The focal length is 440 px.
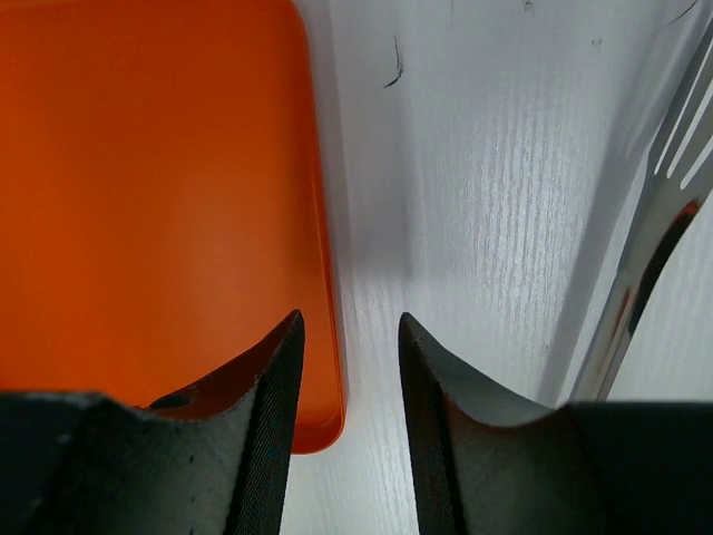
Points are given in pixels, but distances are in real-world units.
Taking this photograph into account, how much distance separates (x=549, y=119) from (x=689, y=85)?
41 mm

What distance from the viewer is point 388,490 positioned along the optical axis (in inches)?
8.46

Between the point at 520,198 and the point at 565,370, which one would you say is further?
the point at 565,370

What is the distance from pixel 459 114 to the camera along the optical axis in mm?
142

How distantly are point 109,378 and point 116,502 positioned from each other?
19.0 centimetres

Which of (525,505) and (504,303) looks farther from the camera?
(504,303)

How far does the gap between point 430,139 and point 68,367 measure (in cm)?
19.1

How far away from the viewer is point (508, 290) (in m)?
0.165

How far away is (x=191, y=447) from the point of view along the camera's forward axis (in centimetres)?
4.9

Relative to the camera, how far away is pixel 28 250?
0.178m

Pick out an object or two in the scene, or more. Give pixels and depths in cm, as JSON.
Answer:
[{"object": "lid", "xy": [144, 201], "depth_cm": 16.4}]

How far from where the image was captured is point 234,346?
0.187m

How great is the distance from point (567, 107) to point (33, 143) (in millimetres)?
187

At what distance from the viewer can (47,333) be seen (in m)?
0.195

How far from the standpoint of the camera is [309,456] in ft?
0.693

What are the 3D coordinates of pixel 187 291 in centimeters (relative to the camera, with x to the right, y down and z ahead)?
(-7.0, 1.0, 17.8)

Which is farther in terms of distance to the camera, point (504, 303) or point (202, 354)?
point (202, 354)

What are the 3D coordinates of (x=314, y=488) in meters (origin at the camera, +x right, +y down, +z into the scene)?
(-0.022, 0.112, 0.220)
